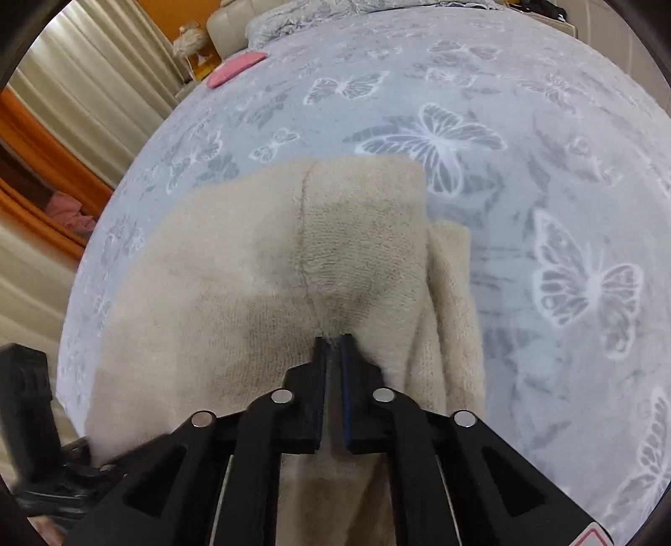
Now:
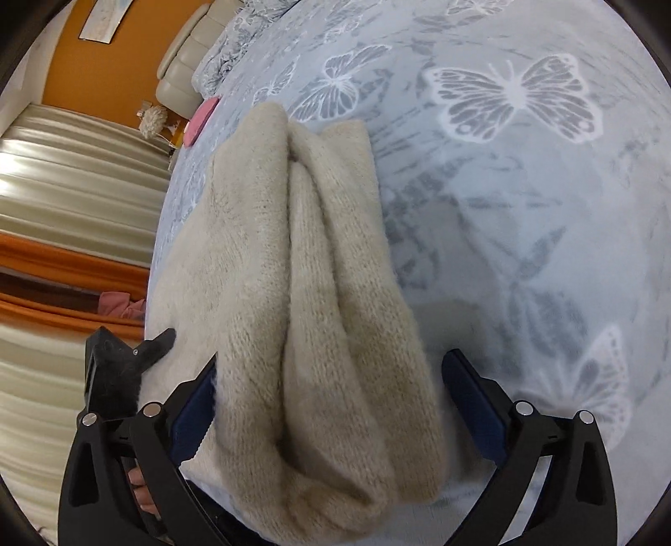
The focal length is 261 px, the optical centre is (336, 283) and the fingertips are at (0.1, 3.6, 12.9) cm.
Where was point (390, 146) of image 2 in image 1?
[482, 276]
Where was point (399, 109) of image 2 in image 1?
[503, 239]
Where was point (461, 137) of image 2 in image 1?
[543, 311]
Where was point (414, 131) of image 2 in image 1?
[509, 276]
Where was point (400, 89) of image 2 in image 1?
[509, 213]
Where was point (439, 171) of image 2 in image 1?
[515, 335]
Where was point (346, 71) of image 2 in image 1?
[450, 137]
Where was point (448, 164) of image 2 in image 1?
[525, 332]
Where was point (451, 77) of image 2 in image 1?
[556, 235]
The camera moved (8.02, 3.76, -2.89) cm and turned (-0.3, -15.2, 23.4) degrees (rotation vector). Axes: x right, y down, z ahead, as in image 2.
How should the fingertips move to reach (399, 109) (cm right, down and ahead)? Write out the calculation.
In image 1: (503, 239)
Lens distortion: too large to triangulate
Depth by eye: about 14.3 cm
Right of the camera: about 4.2 cm
Down from the camera: about -11.6 cm
From the fingertips = (right, down, depth) - fingertips = (4.2, -11.6, 14.3) - (0.1, 3.6, 12.9) = (4.1, -15.2, 1.4) cm
If I closed now, would that point be between the fingertips? no
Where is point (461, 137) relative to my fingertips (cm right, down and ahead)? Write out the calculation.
In image 1: (543, 311)
Lens distortion: too large to triangulate
Depth by eye: about 11.2 cm
Right of the camera: about 6.7 cm
Down from the camera: about -7.8 cm
From the fingertips = (right, down, depth) - fingertips = (6.7, -7.8, 11.2) - (0.1, 3.6, 12.9) = (6.6, -11.4, -1.7) cm
If I closed now, would that point be between the fingertips? no
